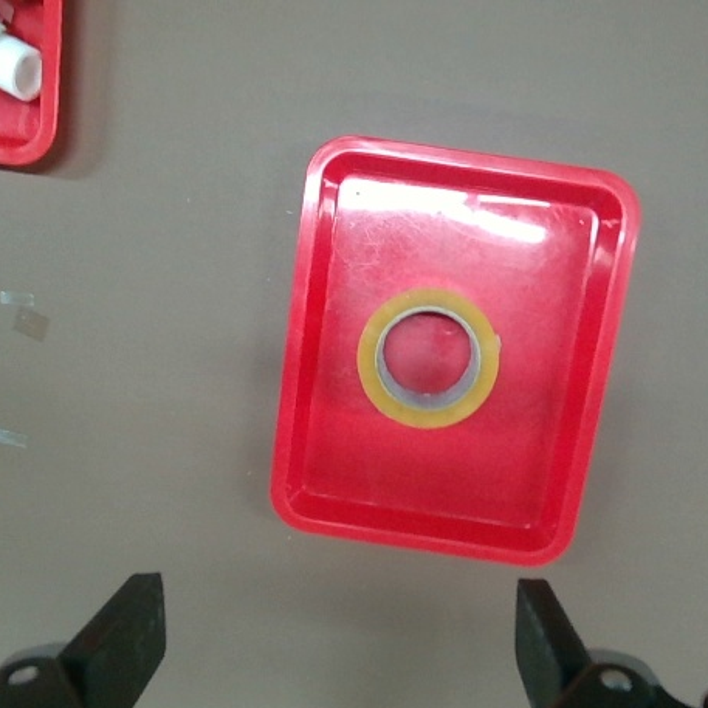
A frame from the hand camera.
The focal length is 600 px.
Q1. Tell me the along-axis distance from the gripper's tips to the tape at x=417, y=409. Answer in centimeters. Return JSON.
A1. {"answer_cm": 34.2}

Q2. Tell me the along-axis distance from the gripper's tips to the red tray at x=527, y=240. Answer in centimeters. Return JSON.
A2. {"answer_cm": 35.1}

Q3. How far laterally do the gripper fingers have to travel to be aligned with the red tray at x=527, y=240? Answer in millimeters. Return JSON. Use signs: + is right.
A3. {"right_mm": 133}

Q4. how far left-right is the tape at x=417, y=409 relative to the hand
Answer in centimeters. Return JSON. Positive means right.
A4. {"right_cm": 4.1}

